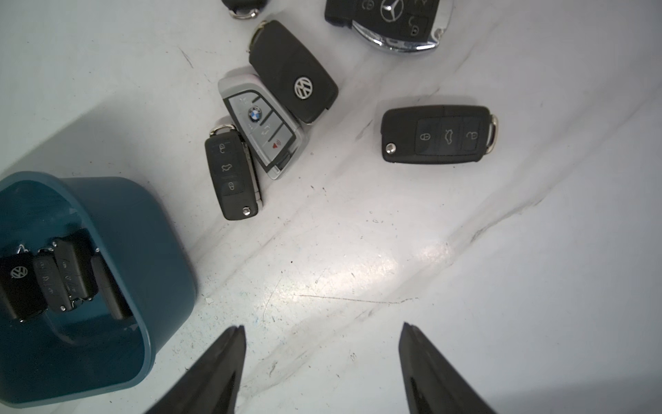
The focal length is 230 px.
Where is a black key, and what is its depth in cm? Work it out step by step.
Location: (228, 154)
Edge pixels: (211, 178), (254, 166)
Size in pixels = √((254 − 211)² + (178 − 166)²) = 45 px
Physical size ≈ 3.3 cm
Distance from the camera = focal length × physical size ÷ size in pixels = 230 × 3.3 ÷ 45 = 16.9 cm
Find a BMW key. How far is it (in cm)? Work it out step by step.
Location: (272, 131)
Edge pixels: (231, 77), (292, 162)
Size in pixels = √((292 − 231)² + (162 − 77)²) = 105 px
Physical size ≈ 7.0 cm
Distance from the camera = focal length × physical size ÷ size in pixels = 230 × 7.0 ÷ 105 = 15.3 cm
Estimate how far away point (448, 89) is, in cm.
15.0
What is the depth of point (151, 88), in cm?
19.1
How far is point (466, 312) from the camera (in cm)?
17.9
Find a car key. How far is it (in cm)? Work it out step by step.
Location: (438, 134)
Edge pixels: (382, 134), (497, 134)
Size in pixels = 497 − 382 = 115 px
Physical size ≈ 7.0 cm
Distance from the camera = focal length × physical size ÷ size in pixels = 230 × 7.0 ÷ 115 = 14.0 cm
